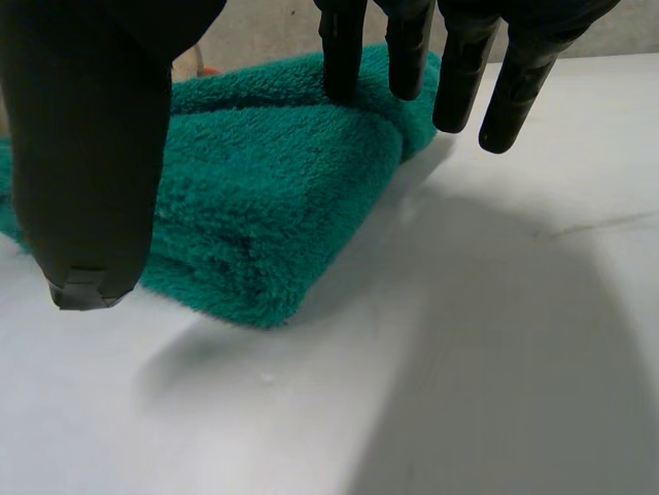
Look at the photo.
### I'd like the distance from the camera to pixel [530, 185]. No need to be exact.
8 inches

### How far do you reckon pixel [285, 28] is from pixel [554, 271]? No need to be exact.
28 inches

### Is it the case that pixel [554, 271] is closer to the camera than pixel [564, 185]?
yes

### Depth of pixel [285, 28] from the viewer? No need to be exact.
28 inches

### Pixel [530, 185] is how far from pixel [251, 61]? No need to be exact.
28 inches

